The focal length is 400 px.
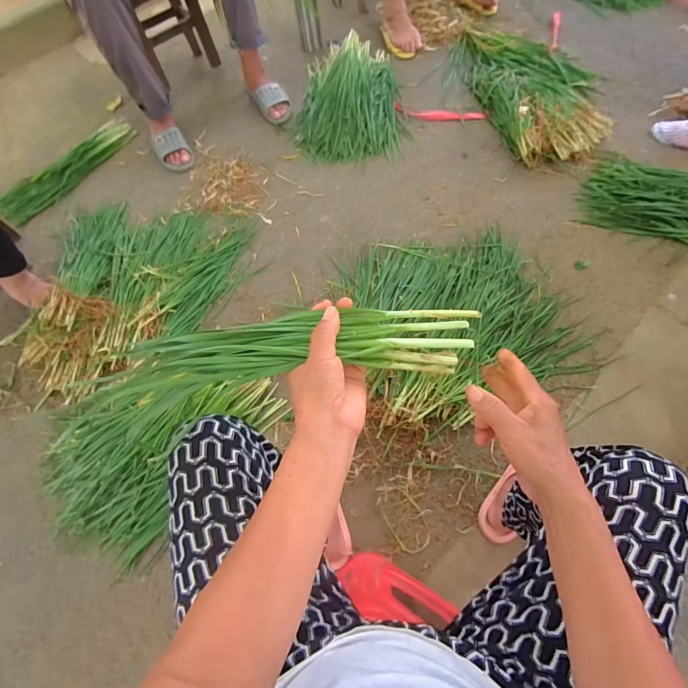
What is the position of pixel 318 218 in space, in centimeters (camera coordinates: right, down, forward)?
(-6.9, -35.9, 111.9)

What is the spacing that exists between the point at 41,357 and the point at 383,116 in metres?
1.159

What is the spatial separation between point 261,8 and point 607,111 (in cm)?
126.7

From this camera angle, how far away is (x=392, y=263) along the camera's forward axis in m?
1.032

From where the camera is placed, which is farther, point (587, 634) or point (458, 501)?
point (458, 501)

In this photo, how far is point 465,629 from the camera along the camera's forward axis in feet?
1.471

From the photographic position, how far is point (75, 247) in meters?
1.123

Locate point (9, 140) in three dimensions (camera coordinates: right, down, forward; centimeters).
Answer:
(-114.7, -70.3, 138.3)

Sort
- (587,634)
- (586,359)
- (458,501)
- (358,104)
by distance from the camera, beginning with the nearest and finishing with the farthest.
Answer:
(587,634), (458,501), (586,359), (358,104)

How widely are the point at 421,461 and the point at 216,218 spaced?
2.801ft

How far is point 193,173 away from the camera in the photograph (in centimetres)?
122.4

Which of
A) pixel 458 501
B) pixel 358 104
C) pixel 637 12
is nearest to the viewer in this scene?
pixel 458 501

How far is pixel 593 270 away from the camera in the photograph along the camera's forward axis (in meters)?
0.985

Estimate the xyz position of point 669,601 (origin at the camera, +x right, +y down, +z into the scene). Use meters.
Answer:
(0.298, 0.233, 0.369)

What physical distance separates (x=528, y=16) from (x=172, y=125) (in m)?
1.393

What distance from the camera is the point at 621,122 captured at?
1213mm

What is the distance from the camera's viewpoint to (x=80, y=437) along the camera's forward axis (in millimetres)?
873

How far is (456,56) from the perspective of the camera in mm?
1374

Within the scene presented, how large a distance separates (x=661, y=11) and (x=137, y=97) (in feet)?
6.171

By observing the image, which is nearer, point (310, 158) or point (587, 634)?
point (587, 634)

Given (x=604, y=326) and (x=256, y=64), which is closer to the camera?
(x=604, y=326)

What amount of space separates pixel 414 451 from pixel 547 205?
765 mm

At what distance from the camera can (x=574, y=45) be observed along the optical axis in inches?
53.36
